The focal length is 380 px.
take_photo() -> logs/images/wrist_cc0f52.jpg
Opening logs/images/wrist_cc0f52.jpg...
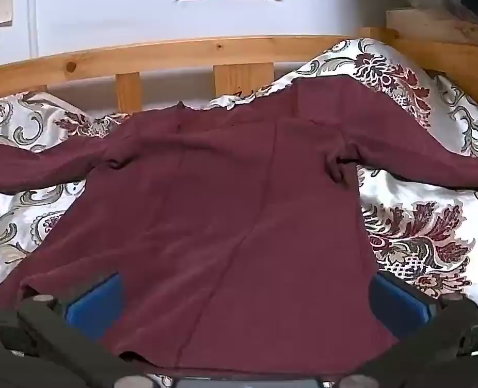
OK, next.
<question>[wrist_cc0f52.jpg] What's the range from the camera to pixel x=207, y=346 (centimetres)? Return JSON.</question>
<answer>{"answer_cm": 25.1}</answer>
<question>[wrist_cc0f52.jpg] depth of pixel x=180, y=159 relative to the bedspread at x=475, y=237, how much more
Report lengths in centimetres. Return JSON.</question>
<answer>{"answer_cm": 20.1}</answer>
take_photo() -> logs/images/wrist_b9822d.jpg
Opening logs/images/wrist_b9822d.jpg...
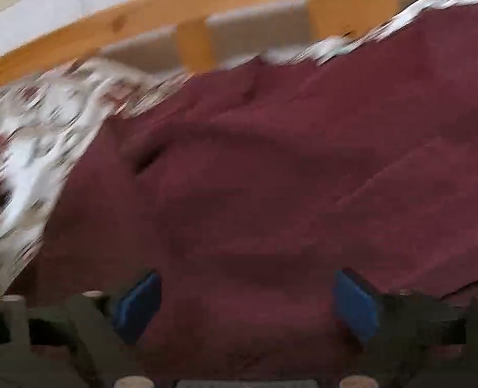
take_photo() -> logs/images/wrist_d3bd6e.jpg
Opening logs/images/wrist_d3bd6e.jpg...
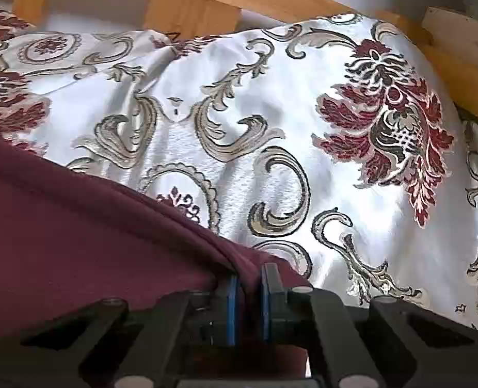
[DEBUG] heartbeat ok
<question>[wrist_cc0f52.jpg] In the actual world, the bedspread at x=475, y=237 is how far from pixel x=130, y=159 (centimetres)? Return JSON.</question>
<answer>{"answer_cm": 43.0}</answer>
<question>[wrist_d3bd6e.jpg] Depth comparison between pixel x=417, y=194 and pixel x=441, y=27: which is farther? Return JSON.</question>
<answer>{"answer": "pixel x=441, y=27"}</answer>
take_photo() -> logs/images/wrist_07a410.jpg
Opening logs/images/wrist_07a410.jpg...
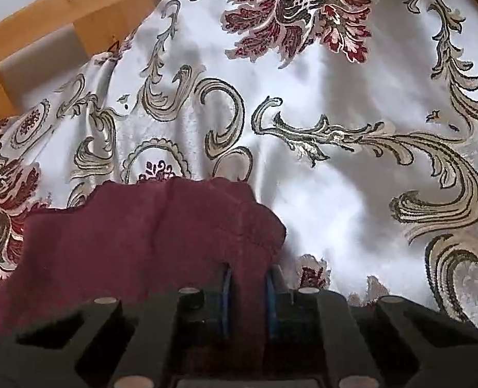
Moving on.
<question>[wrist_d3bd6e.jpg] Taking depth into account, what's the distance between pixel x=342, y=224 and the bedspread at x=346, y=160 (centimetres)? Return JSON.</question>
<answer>{"answer_cm": 6.2}</answer>
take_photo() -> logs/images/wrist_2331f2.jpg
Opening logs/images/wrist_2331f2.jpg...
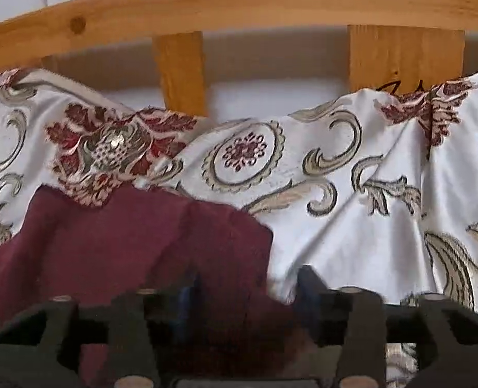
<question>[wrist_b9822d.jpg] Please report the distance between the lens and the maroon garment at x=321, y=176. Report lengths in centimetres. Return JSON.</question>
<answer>{"answer_cm": 25.6}</answer>
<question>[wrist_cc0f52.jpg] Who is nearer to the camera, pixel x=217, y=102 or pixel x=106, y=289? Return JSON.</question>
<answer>{"answer": "pixel x=106, y=289"}</answer>
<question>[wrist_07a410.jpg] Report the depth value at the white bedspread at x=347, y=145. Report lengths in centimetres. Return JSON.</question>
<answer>{"answer_cm": 22.4}</answer>
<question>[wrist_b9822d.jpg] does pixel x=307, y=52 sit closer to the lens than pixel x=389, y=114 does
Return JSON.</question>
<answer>{"answer": false}</answer>
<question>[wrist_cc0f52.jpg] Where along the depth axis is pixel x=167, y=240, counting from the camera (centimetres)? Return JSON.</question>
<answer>{"answer_cm": 37.1}</answer>
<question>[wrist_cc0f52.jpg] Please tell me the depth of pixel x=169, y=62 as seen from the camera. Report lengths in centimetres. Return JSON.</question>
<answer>{"answer_cm": 67.4}</answer>
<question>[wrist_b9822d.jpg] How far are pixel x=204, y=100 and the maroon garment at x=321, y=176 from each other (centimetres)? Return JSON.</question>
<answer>{"answer_cm": 20.8}</answer>
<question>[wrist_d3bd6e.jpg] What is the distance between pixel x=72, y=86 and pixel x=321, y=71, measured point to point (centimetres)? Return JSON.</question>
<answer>{"answer_cm": 22.3}</answer>
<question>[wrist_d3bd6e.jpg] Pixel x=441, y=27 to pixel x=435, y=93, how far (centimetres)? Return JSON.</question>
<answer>{"answer_cm": 20.2}</answer>
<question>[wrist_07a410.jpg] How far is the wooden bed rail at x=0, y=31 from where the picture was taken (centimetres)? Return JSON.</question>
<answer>{"answer_cm": 43.6}</answer>
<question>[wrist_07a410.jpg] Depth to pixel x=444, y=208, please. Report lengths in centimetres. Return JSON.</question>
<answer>{"answer_cm": 15.9}</answer>
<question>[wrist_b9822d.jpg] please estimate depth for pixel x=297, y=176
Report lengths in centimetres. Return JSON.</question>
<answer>{"answer_cm": 26.3}</answer>
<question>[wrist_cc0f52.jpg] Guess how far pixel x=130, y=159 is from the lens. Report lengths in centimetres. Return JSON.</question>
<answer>{"answer_cm": 51.4}</answer>
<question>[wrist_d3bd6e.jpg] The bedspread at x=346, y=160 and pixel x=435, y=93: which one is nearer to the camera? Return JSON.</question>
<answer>{"answer": "bedspread at x=346, y=160"}</answer>
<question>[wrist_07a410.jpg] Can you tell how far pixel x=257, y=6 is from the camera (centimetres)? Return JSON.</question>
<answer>{"answer_cm": 30.5}</answer>
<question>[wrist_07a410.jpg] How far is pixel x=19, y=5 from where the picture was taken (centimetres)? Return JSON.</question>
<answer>{"answer_cm": 47.8}</answer>
